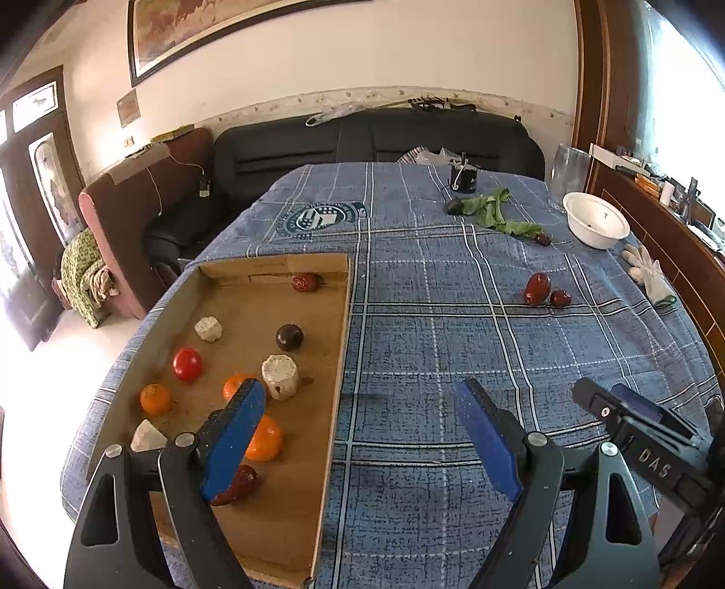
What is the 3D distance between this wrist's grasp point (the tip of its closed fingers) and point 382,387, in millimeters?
102

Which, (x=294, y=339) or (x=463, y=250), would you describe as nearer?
(x=294, y=339)

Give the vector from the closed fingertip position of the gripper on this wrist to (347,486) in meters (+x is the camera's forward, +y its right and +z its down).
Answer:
(0.036, -0.009, 0.093)

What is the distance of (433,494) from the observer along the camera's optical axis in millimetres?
156

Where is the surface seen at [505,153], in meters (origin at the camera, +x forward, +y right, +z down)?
(1.083, 0.705, -0.740)

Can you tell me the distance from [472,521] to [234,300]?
12.72 inches

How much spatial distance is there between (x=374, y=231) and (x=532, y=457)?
376 mm

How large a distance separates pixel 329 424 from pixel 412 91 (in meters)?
1.589

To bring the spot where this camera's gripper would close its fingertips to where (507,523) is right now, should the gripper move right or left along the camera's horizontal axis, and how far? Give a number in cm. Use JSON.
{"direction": "right", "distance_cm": 3.5}

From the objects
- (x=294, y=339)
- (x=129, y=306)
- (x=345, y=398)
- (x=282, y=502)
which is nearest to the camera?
(x=282, y=502)

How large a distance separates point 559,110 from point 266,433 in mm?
1882

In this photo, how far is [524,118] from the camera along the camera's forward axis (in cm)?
108.6

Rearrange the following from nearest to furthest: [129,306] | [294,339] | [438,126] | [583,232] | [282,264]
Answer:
[294,339]
[282,264]
[583,232]
[438,126]
[129,306]

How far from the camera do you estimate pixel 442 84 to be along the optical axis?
109.5 centimetres

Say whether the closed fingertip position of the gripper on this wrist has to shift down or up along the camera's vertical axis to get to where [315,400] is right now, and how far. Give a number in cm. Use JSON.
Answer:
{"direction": "down", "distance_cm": 4.1}

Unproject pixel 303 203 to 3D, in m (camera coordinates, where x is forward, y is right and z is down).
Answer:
(0.506, -0.111, -0.196)

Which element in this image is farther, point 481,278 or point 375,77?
point 375,77

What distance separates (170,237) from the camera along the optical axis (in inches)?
42.84

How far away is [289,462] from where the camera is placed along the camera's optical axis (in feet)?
0.564

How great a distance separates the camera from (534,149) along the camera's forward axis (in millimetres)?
1033

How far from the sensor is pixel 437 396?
214 mm

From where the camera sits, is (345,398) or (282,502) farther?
(345,398)

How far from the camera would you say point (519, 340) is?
248 mm

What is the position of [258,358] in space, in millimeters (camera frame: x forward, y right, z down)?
(244, -96, 49)

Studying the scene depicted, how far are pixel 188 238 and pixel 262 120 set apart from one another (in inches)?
33.92

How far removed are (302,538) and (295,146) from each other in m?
1.507

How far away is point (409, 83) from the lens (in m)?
1.129
